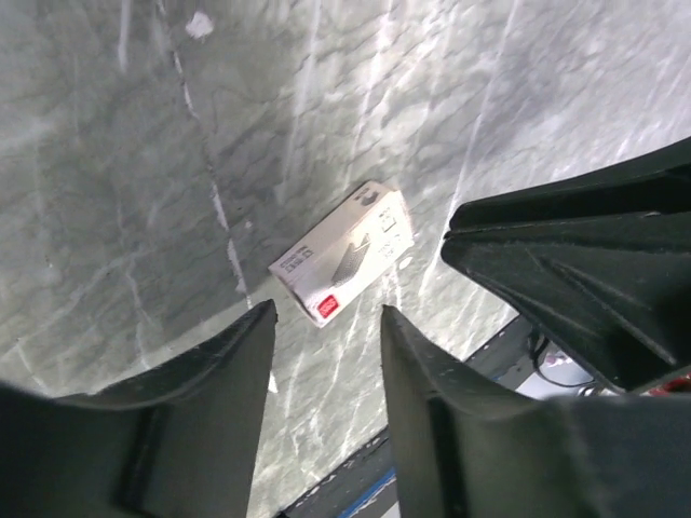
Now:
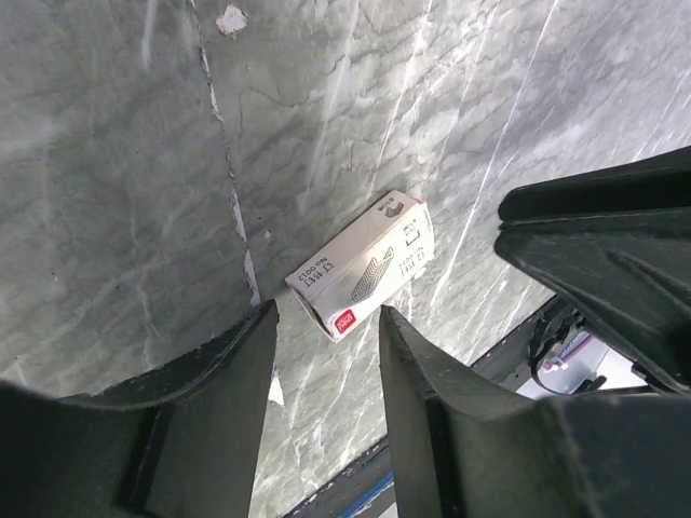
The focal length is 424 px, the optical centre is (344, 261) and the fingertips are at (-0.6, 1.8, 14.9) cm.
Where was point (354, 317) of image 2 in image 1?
[337, 303]
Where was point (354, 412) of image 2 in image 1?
[350, 403]
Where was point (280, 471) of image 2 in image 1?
[279, 460]
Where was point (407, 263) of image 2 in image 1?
[386, 250]
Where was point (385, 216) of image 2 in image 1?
[361, 204]
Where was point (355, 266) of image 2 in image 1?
[334, 252]
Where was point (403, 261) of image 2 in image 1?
[382, 248]
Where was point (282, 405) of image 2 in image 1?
[275, 393]
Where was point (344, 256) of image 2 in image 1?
[323, 243]
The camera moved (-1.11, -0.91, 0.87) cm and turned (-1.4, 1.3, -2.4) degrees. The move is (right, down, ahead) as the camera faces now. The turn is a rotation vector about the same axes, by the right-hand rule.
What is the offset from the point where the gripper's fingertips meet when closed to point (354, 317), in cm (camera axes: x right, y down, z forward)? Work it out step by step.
Match in image 1: (337, 303)
Lens distortion: small
Corrected for the turn = (337, 303) rotated by (1.4, -1.3, 2.4) degrees = (326, 292)
Disparity in x = 326 - 354 = -28 px
Pixels from centre = 326 - 344 = -18 px
Depth = (focal length * move right - pixels from centre * move ahead) / disparity = (424 * (-1.11) - (-18) * 0.87) / (-28) = (-470.64 - (-15.66)) / (-28) = -454.98 / (-28) = 16.2 cm
Right of the camera = (x - centre x) * depth / focal length = (354 - 344) * 16.2 / 424 = 0.4 cm
Down from the camera = (y - centre y) * depth / focal length = (317 - 261) * 16.2 / 424 = 2.1 cm
From the fingertips = (right, down, depth) - fingertips = (0.4, 2.1, 16.2) - (-0.6, 1.8, 14.9) = (1.0, 0.3, 1.3) cm
Between the fingers? maybe
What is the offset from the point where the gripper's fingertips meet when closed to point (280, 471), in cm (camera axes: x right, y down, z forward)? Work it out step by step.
Match in image 1: (279, 460)
Lens distortion: small
Corrected for the turn = (279, 460) rotated by (1.4, -1.3, 2.4) degrees = (262, 445)
Disparity in y = 445 - 471 = -26 px
Pixels from centre = 445 - 261 = 184 px
Depth = (focal length * move down - pixels from centre * move ahead) / disparity = (424 * (-0.91) - 184 * 0.87) / (-26) = (-385.84 - 160.08) / (-26) = -545.92 / (-26) = 21.0 cm
Right of the camera = (x - centre x) * depth / focal length = (280 - 344) * 21.0 / 424 = -3.2 cm
Down from the camera = (y - centre y) * depth / focal length = (471 - 261) * 21.0 / 424 = 10.4 cm
From the fingertips = (right, down, depth) - fingertips = (-3.2, 10.4, 21.0) - (-0.6, 1.8, 14.9) = (-2.6, 8.6, 6.1) cm
Between the fingers? no
